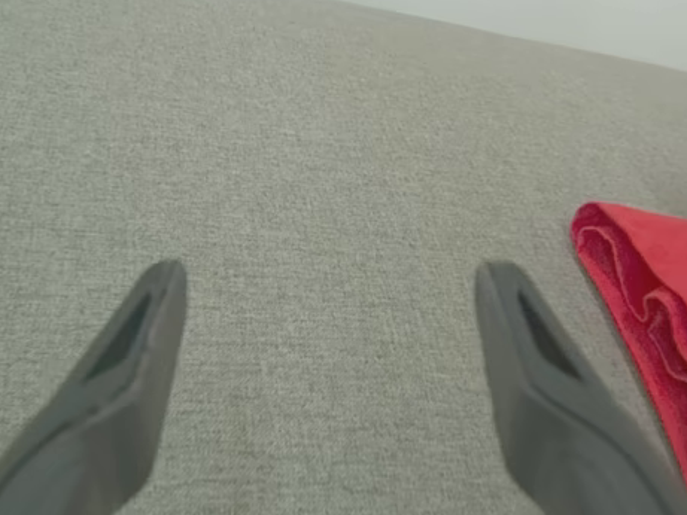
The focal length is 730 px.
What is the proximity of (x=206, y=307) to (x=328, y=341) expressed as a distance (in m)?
0.039

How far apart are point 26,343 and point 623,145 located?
30.7 centimetres

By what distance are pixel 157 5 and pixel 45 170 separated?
0.152 metres

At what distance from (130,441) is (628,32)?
0.738 metres

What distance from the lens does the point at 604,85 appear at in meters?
0.447

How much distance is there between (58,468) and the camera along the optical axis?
0.073 meters

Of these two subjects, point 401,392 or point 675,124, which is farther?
point 675,124

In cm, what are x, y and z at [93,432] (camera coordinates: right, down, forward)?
(-2.7, 1.8, 7.8)

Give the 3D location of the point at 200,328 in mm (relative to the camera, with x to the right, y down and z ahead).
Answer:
(-42, 20, 215)

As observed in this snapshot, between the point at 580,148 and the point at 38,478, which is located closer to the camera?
the point at 38,478

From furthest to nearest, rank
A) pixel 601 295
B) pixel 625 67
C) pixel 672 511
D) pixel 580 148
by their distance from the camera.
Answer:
pixel 625 67 → pixel 580 148 → pixel 601 295 → pixel 672 511

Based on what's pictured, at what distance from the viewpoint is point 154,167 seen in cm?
25.8

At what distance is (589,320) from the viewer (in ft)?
0.874

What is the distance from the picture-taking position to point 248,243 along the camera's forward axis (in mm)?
244

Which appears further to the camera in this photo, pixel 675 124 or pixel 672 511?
pixel 675 124

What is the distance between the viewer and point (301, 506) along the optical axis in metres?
0.192

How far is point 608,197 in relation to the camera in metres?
0.333

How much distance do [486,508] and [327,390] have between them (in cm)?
5.5

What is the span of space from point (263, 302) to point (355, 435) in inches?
1.97

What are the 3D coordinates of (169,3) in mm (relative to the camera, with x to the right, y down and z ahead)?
(-91, -132, 365)

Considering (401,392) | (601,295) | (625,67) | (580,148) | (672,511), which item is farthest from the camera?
(625,67)

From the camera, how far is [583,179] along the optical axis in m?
0.338

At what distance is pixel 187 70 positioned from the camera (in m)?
0.312
